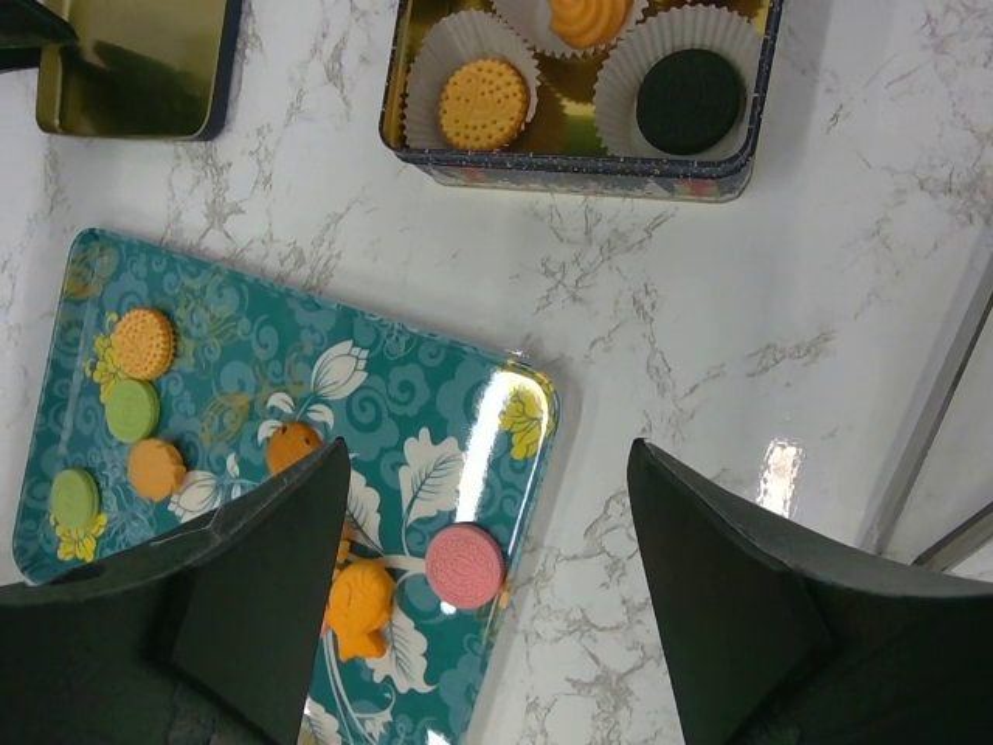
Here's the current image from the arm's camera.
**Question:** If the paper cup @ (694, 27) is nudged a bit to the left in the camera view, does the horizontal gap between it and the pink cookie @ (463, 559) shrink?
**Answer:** Yes.

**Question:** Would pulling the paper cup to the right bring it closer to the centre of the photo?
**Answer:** No.

